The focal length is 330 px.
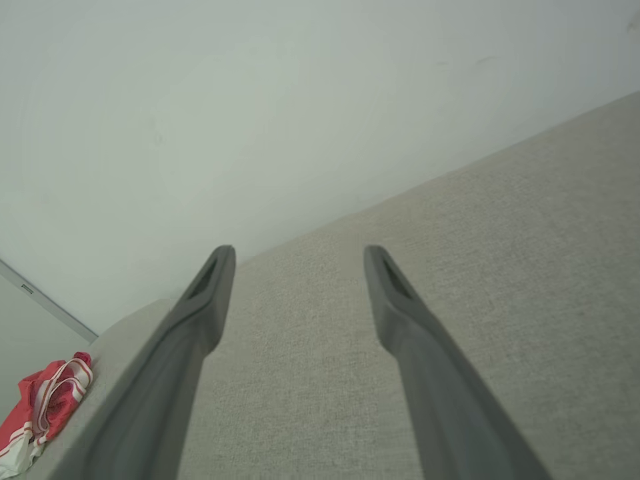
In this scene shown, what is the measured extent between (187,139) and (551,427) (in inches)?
25.35

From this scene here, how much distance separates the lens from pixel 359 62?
50.9cm

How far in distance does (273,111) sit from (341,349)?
0.439 metres

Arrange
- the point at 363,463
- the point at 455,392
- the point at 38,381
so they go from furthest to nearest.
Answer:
the point at 38,381, the point at 363,463, the point at 455,392

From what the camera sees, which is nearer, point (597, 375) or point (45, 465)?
point (597, 375)

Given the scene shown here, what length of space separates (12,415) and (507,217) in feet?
2.369

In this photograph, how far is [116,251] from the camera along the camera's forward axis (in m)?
0.796

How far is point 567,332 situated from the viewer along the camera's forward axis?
20.6 centimetres

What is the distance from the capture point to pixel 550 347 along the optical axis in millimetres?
204

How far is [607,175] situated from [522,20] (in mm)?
310

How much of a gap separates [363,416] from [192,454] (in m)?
0.165

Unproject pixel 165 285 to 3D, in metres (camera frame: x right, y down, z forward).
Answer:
(-0.416, 0.122, 0.843)

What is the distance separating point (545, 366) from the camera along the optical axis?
198 millimetres

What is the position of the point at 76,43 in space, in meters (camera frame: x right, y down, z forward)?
(-0.430, -0.349, 0.525)

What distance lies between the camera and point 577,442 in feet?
0.548

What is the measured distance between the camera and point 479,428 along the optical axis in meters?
0.057

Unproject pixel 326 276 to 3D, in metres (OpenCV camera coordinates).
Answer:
(0.007, 0.041, 0.374)

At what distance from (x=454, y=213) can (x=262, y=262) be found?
28.5cm

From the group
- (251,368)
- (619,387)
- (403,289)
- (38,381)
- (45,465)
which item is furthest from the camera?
(38,381)

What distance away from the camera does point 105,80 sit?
0.558m

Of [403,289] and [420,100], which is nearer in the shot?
[403,289]

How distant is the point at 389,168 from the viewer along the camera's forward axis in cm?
60.0

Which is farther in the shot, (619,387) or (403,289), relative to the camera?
(619,387)
